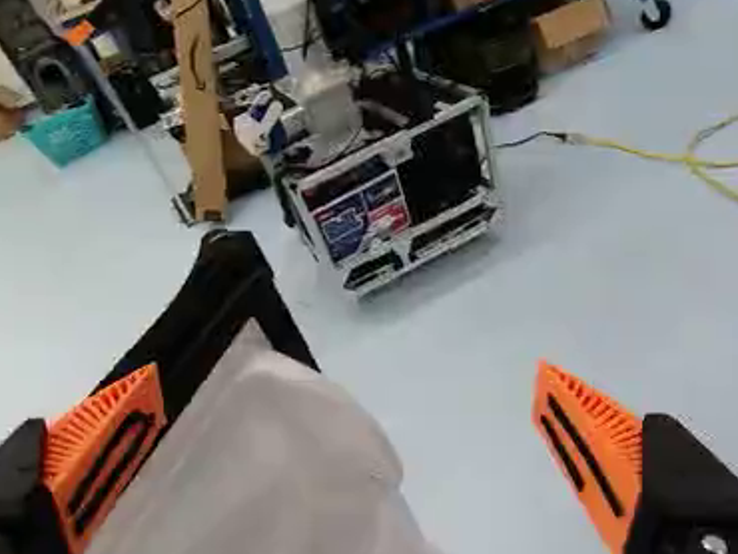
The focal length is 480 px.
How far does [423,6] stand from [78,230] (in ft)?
6.84

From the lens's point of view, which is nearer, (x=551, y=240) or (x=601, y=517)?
(x=601, y=517)

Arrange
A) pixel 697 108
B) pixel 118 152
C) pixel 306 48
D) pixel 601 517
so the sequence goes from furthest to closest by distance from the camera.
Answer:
1. pixel 118 152
2. pixel 697 108
3. pixel 306 48
4. pixel 601 517

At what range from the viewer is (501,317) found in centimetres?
123.9

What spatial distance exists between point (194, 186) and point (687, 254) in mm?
1701

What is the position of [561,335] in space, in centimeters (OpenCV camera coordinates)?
(45.2, 14.0, 114.7)

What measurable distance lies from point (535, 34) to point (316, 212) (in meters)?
1.56

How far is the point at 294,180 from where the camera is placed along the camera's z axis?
114.3 centimetres

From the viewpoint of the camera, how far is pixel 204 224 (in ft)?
6.97

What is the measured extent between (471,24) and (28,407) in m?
2.28

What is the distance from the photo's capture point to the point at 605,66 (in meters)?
2.14

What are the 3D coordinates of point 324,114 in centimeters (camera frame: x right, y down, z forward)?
(-12.0, -43.1, 125.6)

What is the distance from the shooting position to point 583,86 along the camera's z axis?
6.768 feet

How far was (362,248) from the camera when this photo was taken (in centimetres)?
130.3

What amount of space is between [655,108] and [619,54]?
576mm

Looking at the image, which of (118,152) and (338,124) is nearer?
(338,124)

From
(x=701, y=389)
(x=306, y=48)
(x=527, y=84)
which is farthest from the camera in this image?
(x=527, y=84)

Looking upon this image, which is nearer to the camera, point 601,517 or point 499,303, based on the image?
point 601,517

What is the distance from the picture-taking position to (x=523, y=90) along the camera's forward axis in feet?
6.73

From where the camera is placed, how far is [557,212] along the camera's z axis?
1492 mm

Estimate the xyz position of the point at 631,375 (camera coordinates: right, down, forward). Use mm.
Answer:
(547, 207, 1024)

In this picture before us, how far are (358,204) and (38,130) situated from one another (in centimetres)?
332.2

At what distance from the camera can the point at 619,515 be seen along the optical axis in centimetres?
12.8
